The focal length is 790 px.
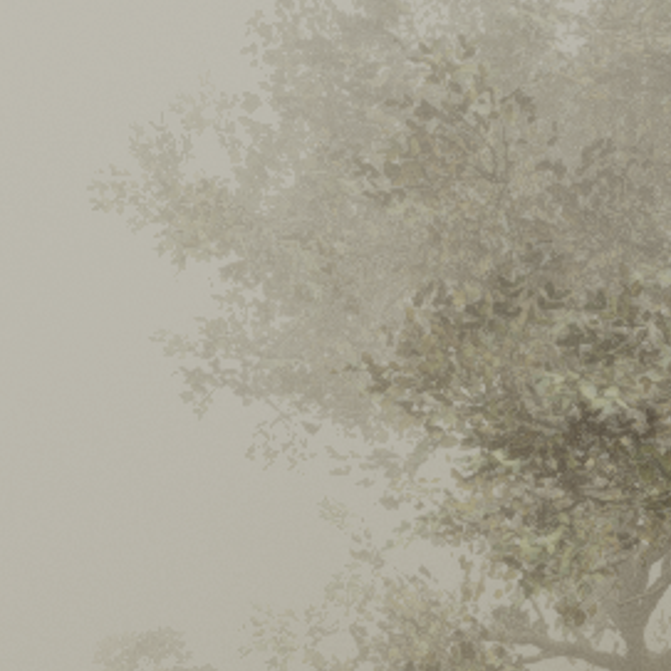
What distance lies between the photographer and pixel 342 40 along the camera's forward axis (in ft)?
39.5

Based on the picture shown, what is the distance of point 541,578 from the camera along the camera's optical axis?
775 centimetres

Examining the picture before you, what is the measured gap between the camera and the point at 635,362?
8.23 metres

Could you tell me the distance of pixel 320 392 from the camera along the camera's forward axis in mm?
13321

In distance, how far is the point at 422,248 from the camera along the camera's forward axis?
33.4ft

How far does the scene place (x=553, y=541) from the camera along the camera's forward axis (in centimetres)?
671

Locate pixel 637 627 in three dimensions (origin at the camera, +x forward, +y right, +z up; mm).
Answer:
(11201, 4639, -4471)

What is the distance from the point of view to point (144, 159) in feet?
42.9

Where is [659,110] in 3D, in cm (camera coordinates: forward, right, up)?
(993, 427, 293)
